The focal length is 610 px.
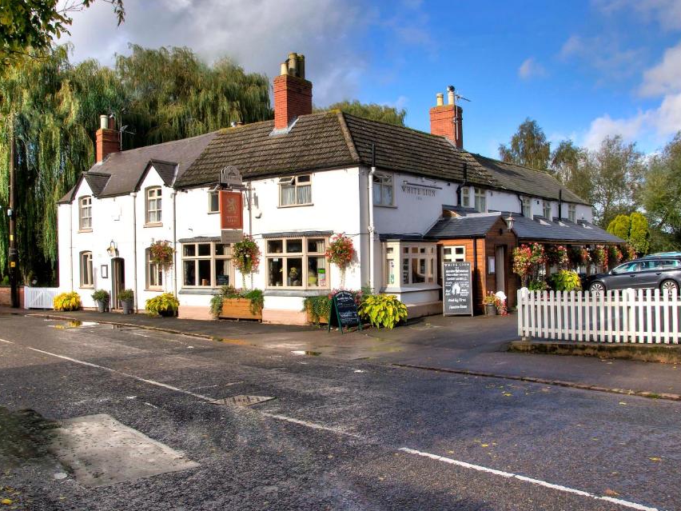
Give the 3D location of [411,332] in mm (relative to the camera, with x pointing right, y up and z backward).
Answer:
(2079, -2250, -17775)

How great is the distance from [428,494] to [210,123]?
106 feet

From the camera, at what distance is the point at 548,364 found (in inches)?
468

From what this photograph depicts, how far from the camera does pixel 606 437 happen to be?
699 centimetres

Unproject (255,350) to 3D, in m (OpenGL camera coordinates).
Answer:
(-2.17, -2.42, -15.54)

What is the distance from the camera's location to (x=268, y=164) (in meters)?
22.6

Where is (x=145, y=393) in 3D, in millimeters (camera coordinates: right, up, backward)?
(-3215, -2271, -10119)

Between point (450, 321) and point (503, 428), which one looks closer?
point (503, 428)

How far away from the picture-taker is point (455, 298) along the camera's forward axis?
68.8ft

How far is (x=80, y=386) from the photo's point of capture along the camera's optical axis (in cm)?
1077

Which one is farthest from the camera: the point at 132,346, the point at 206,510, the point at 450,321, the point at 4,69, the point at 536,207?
the point at 536,207

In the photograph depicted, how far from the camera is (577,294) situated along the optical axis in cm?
1331

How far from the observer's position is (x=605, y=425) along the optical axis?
7.49 meters

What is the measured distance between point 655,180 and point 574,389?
38214 mm

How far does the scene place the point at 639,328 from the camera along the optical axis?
40.2ft

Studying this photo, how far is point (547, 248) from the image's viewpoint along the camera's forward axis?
25.9 metres

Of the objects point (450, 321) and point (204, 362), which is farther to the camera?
point (450, 321)

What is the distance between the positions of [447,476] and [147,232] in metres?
23.3

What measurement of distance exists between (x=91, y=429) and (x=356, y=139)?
15.5 metres

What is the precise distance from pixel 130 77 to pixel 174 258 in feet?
51.7

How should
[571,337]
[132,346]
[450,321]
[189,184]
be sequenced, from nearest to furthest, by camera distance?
[571,337]
[132,346]
[450,321]
[189,184]

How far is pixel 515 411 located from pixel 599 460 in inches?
86.0

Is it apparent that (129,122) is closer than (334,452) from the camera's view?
No
